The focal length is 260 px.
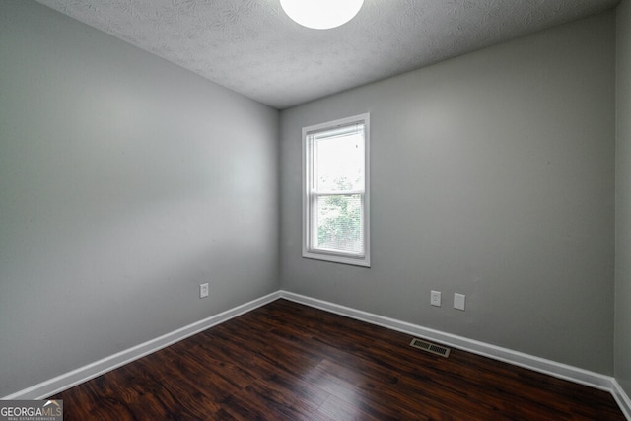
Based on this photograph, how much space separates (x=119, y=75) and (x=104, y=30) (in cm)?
30

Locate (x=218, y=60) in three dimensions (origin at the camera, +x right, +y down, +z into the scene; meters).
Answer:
(-0.85, -1.31, 2.27)

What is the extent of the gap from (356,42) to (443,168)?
1268mm

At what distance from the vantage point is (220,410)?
1551mm

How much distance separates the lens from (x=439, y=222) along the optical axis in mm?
2322

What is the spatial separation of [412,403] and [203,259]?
82.7 inches

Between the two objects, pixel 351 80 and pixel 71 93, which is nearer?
pixel 71 93

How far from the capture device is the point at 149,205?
2172 mm

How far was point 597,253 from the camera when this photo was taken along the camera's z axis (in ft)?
5.66

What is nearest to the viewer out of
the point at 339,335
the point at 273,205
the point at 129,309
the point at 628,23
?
the point at 628,23

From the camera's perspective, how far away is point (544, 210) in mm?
1885

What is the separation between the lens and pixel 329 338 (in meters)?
2.39

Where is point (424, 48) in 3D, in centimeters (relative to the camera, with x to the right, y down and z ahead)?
(89, -132, 211)

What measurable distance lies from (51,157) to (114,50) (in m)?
0.93

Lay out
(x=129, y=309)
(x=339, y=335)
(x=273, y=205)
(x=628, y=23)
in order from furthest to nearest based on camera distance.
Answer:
1. (x=273, y=205)
2. (x=339, y=335)
3. (x=129, y=309)
4. (x=628, y=23)

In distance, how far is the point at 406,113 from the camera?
2482mm

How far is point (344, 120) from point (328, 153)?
16.3 inches

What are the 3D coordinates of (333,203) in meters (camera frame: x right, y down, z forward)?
(0.21, -0.08, 3.04)

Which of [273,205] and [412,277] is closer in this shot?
[412,277]

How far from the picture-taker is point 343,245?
296cm

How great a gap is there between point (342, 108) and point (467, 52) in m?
1.23

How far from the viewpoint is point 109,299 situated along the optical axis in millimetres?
1942

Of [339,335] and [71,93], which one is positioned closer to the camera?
[71,93]
